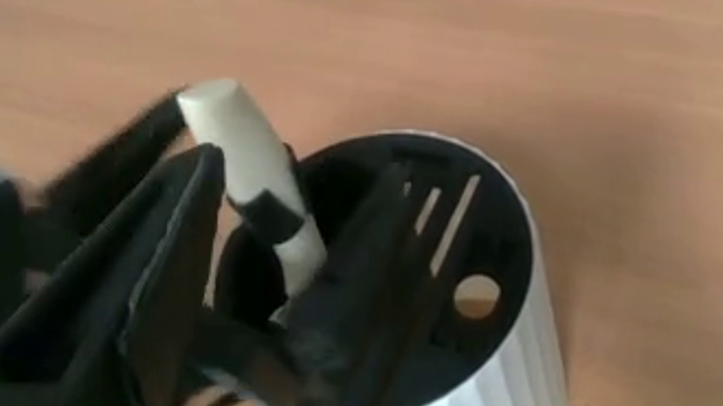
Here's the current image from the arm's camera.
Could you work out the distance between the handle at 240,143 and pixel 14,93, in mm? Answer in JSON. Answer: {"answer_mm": 687}
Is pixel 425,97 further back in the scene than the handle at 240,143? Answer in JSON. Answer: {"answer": true}
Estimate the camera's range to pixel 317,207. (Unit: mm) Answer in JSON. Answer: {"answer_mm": 355}
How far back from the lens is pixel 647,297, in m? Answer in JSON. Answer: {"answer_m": 0.487}
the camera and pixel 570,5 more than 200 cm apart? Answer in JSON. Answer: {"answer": false}
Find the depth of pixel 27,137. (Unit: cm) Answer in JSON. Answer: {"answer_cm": 78.3}
